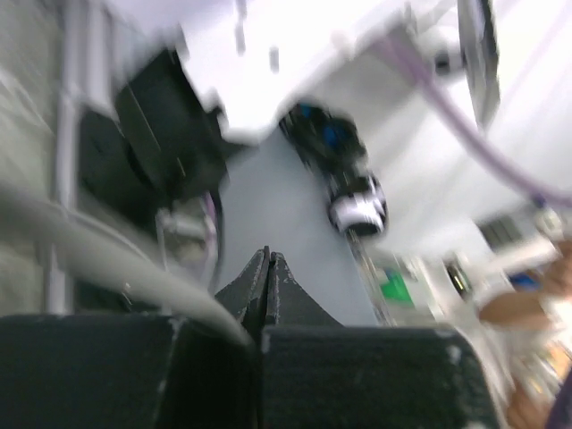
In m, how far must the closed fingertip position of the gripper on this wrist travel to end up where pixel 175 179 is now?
0.11

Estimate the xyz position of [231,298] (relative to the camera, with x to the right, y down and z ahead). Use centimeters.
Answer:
(-1.4, 2.1, 9.1)

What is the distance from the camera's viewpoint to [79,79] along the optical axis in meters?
0.34

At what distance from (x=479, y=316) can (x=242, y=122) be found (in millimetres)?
864

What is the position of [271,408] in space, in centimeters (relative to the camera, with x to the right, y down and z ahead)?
(-0.1, 1.6, 2.8)

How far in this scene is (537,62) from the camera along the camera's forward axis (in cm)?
90.7

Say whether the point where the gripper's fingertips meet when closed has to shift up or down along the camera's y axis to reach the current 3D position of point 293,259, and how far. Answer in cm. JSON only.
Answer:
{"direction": "down", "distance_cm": 4.2}

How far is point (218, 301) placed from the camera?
0.09 m

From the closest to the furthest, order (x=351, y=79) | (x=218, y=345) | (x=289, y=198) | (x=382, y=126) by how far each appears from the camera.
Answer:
(x=218, y=345) < (x=289, y=198) < (x=351, y=79) < (x=382, y=126)

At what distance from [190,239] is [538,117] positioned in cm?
120.9

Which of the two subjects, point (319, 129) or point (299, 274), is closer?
point (299, 274)

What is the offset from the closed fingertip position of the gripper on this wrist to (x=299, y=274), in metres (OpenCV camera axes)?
(0.027, 0.062, 0.332)

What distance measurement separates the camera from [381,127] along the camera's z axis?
1.07m

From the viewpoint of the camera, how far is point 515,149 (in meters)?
1.21

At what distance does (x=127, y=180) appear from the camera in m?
0.26

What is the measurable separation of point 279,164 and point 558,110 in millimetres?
1011

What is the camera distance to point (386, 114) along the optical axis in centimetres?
103.0

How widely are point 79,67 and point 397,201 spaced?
1.31 meters

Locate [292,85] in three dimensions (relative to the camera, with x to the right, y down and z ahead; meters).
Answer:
(0.004, -0.074, 0.198)

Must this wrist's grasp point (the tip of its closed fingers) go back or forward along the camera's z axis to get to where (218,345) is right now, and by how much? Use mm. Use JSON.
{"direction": "back", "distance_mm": 106}

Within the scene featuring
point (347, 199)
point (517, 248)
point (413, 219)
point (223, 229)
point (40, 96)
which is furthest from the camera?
point (413, 219)

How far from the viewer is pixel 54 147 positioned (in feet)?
0.94

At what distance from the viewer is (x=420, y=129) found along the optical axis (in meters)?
1.11

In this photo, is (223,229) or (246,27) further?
(223,229)

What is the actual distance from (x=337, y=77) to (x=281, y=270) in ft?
2.83

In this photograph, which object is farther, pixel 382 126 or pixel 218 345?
pixel 382 126

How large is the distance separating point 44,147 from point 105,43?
0.19 metres
